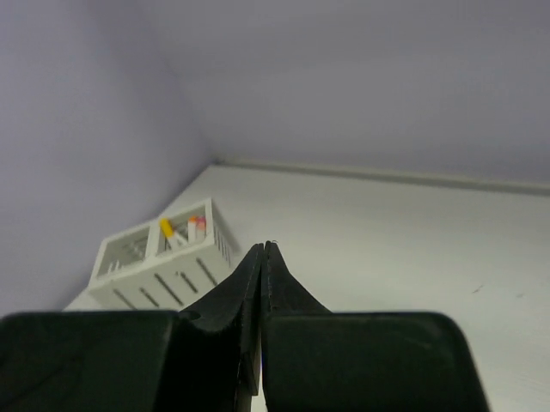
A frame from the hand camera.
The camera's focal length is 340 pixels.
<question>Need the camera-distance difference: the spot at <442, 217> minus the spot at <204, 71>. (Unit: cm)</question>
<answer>Approximately -25.0 centimeters</answer>
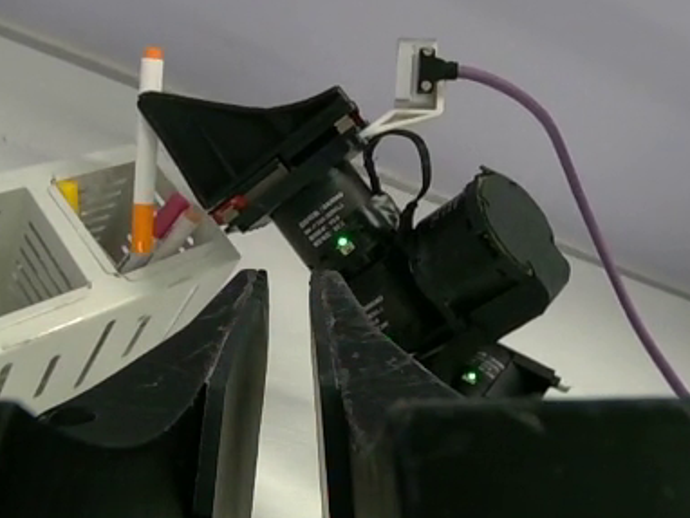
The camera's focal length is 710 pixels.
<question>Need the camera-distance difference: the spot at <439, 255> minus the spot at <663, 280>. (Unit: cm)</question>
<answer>Approximately -69.3 centimeters</answer>
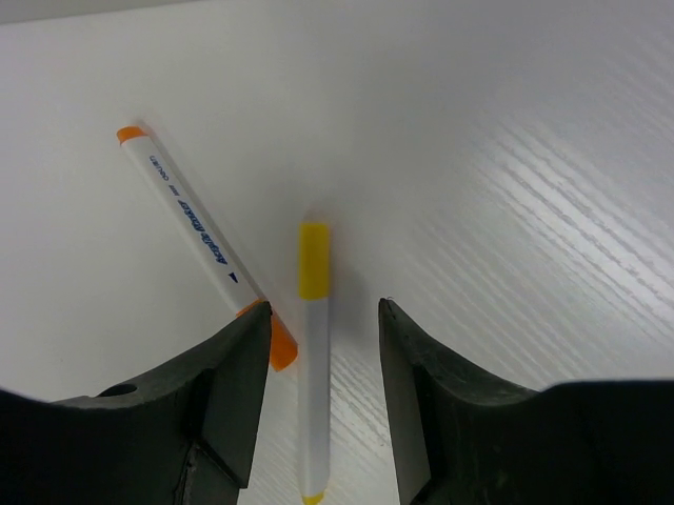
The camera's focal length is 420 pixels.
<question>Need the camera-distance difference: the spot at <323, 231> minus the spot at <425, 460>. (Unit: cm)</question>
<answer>Approximately 9.9 centimeters</answer>
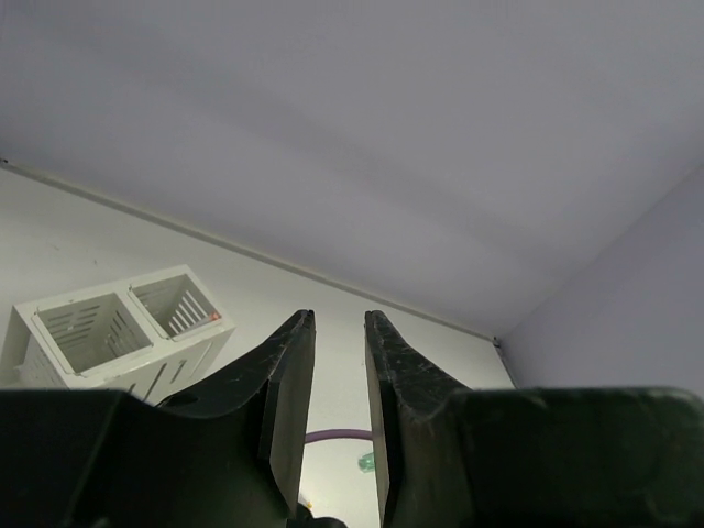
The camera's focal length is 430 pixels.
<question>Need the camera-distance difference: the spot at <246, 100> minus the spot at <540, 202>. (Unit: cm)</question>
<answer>Approximately -22.9 centimeters</answer>
